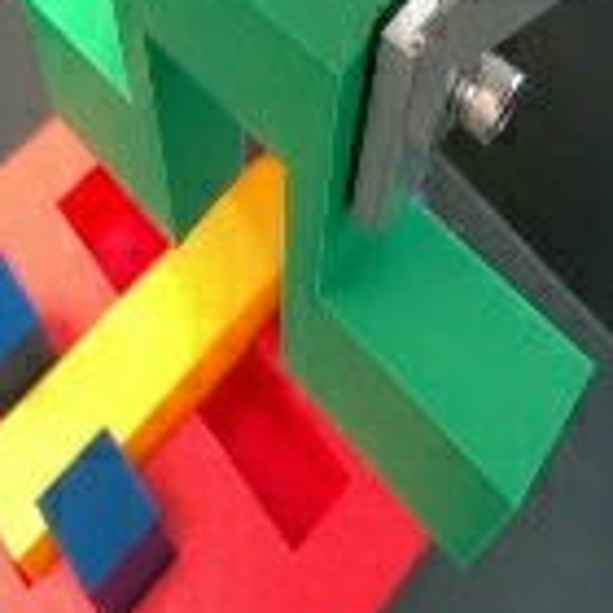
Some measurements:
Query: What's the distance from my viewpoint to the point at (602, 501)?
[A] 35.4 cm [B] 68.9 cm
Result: A
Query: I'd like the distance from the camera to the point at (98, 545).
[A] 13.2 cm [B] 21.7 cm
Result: B
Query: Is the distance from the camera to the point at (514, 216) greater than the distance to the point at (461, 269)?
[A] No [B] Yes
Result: B
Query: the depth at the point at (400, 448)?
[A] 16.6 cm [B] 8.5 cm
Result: A
